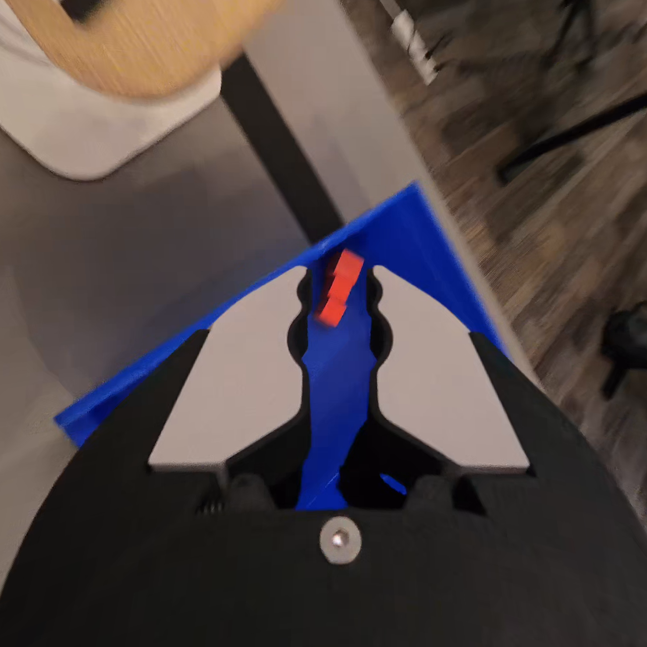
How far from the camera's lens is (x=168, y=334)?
0.972 ft

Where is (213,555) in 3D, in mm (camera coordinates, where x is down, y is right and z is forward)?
(31, -15, 51)

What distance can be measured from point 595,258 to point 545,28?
4.265 feet

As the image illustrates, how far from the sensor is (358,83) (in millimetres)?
378

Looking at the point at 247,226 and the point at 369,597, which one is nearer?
the point at 369,597

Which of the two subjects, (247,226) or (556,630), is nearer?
(556,630)

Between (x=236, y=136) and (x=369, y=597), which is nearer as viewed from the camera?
(x=369, y=597)

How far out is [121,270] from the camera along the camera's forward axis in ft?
0.926

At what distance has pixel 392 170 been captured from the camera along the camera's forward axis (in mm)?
396

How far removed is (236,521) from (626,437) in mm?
2605

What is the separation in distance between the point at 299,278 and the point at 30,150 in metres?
0.269

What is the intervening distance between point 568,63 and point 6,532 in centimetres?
277.6

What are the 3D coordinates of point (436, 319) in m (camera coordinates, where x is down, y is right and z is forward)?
(-0.002, 0.032, 0.098)

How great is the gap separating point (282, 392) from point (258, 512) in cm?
2.6

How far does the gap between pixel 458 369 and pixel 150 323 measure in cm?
26.9

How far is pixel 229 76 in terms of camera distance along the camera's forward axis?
0.318 meters

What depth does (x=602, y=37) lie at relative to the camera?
2.007 m

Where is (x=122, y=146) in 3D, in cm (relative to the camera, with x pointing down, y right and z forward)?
(-14.3, -16.0, 28.0)

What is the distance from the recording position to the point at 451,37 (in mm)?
1432

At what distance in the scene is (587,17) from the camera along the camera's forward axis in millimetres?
1652

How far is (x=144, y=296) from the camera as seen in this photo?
0.948ft
